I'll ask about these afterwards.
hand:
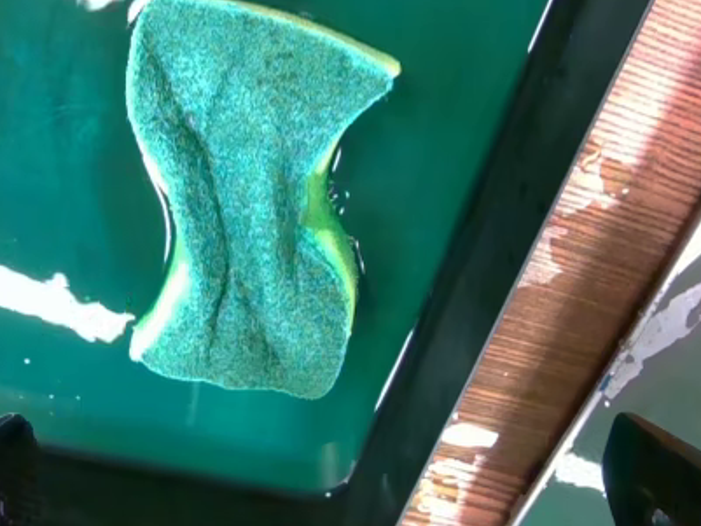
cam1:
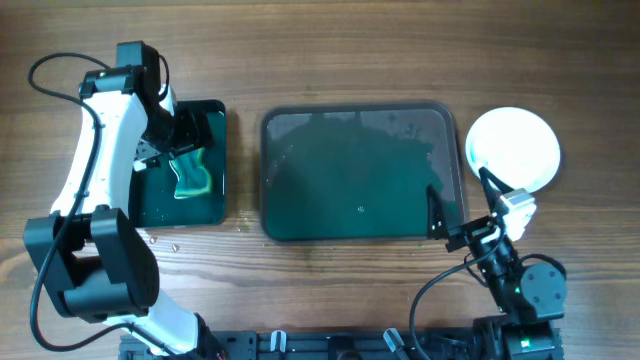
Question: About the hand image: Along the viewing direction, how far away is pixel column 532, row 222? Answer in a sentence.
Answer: Pixel column 532, row 222 has a depth from the camera of 16.4 cm.

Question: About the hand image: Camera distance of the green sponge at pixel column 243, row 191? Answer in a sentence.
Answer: The camera depth at the green sponge at pixel column 243, row 191 is 15.4 cm.

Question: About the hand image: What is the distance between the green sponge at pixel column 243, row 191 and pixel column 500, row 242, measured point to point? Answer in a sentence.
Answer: The straight-line distance between the green sponge at pixel column 243, row 191 and pixel column 500, row 242 is 8.0 cm.

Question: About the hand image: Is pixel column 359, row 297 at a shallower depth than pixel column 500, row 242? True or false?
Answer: false

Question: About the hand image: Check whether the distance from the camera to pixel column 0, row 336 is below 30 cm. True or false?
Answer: true

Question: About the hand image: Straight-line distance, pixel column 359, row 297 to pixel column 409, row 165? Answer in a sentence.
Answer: Pixel column 409, row 165 lies at a distance from pixel column 359, row 297 of about 5.2 cm.

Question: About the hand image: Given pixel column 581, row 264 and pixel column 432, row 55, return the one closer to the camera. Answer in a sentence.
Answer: Between pixel column 581, row 264 and pixel column 432, row 55, the one that comes first in depth is pixel column 432, row 55.

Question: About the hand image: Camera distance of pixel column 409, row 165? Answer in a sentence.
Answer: From the lens, pixel column 409, row 165 is about 18.9 cm away.

